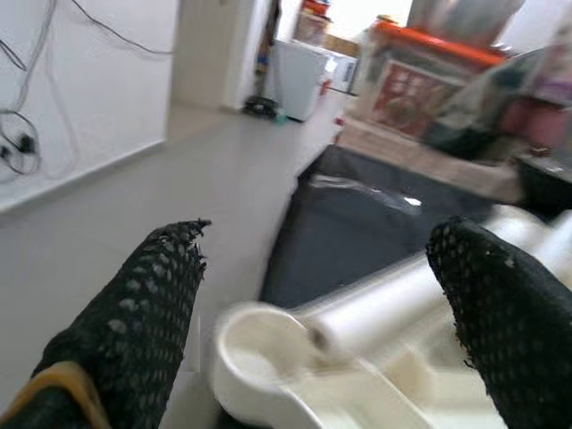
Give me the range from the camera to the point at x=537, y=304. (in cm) 6.5 centimeters or so.
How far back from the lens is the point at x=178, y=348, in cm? The depth is 7.8 centimeters.
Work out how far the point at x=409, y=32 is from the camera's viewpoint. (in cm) Its depth is about 100.6 centimeters.
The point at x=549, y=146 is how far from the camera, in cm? Roughly 93.2 centimeters from the viewpoint.
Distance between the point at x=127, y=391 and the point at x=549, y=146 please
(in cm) My estimate is 113.5 centimeters.
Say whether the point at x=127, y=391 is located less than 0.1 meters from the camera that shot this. Yes.
